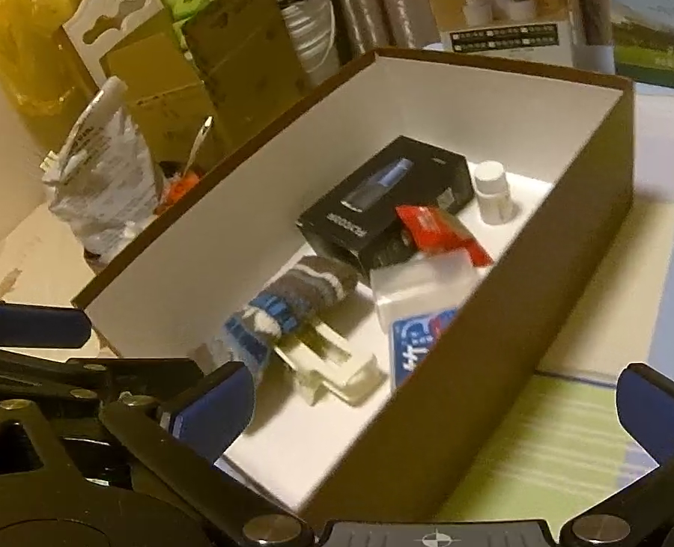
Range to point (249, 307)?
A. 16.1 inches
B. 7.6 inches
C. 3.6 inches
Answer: A.
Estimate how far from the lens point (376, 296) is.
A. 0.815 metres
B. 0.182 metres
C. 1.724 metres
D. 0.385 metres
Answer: D.
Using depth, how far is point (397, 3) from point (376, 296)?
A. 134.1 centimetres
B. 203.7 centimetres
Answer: A.
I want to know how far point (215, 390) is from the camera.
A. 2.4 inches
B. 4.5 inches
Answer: B.
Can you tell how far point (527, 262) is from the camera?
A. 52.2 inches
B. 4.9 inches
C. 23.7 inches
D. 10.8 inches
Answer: D.
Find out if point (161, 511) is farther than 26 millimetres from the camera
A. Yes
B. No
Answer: A.
